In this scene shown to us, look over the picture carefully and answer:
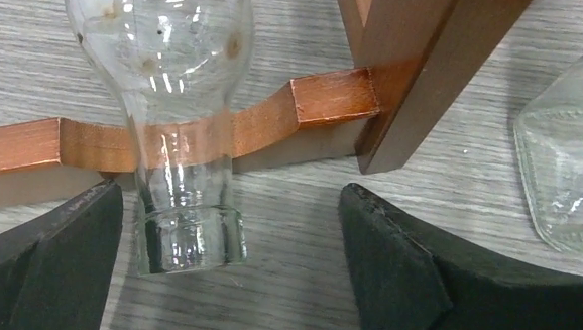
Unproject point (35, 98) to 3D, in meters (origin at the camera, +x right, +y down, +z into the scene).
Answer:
(-0.108, -0.028, 0.170)

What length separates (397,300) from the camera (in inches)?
4.08

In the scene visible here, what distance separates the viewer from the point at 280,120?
0.13 m

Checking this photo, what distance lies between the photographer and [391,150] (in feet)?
0.46

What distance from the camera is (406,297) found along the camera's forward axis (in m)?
0.10

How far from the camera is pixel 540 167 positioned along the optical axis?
160 mm

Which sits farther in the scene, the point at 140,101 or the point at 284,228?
the point at 284,228

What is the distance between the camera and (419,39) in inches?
3.40

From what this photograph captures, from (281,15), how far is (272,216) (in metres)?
0.09

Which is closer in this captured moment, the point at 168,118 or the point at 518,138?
the point at 168,118

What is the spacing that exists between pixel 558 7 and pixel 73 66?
0.659ft

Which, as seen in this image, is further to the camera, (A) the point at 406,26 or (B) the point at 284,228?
(B) the point at 284,228

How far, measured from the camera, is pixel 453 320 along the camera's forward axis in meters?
0.08

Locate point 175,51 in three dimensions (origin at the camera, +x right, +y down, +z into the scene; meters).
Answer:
(-0.031, -0.030, 0.112)

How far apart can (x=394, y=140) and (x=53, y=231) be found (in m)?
0.09

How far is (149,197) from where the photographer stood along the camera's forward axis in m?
0.12

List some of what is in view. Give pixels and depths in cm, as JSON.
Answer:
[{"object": "wine bottle", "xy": [156, 29], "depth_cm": 11.0}, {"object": "wine rack", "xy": [41, 145], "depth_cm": 11.9}]

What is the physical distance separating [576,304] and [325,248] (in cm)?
10.3
